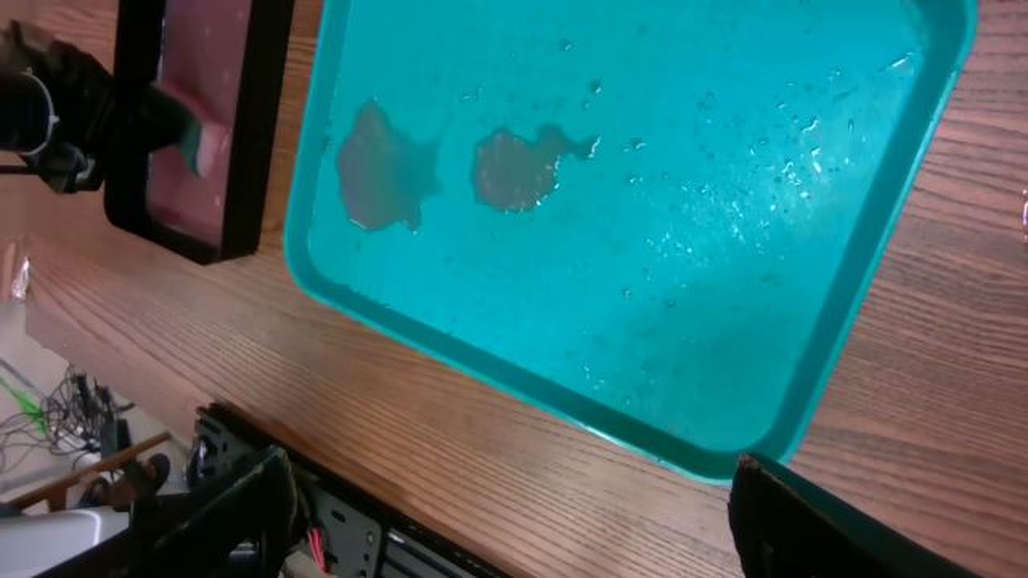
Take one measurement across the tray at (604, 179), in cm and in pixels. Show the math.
Physical size: about 42.5 cm
Opposite edges: (286, 241), (885, 241)
Size in pixels = 885 - 286 = 599 px
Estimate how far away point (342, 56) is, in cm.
41.9
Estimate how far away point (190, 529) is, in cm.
6.6
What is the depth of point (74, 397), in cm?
225.6
